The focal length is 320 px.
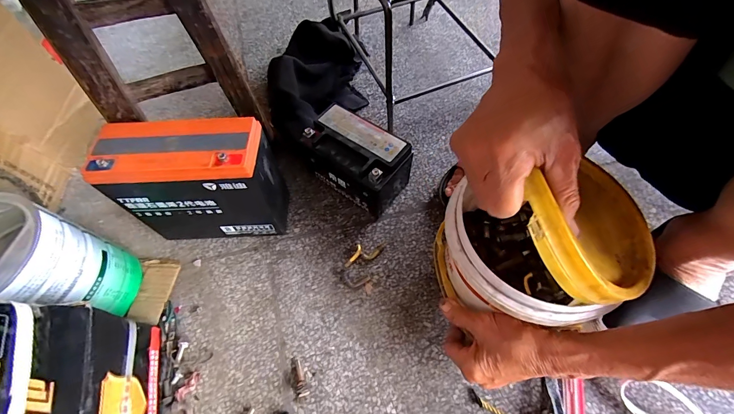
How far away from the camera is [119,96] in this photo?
36.5cm

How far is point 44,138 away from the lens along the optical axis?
0.447 m

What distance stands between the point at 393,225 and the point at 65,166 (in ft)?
1.650

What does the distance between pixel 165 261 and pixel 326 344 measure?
10.28 inches

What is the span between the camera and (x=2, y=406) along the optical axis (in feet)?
0.714

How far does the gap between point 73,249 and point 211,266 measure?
0.152 metres

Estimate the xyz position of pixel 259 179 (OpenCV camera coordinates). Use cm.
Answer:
(-12.6, -3.2, 37.6)

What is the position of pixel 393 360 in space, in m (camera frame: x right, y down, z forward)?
(0.032, 0.189, 0.396)

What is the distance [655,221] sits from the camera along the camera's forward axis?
481 mm

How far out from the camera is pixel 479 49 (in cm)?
68.4

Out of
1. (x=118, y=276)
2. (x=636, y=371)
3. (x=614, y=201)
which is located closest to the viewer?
(x=636, y=371)

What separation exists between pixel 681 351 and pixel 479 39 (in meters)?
0.667

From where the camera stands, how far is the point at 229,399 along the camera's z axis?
380mm

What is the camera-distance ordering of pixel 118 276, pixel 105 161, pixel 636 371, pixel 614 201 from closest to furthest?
pixel 636 371 → pixel 614 201 → pixel 105 161 → pixel 118 276

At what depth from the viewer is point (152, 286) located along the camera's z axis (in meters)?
0.441

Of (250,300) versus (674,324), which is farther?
(250,300)

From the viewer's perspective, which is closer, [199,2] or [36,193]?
[199,2]

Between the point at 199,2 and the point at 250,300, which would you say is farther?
the point at 250,300

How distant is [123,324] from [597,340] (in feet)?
1.547

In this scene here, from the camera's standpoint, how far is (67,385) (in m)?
0.264

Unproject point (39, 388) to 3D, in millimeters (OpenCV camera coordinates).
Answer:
(-247, 137, 242)

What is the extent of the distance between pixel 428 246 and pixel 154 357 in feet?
1.227

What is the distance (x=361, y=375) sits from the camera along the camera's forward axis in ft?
1.277
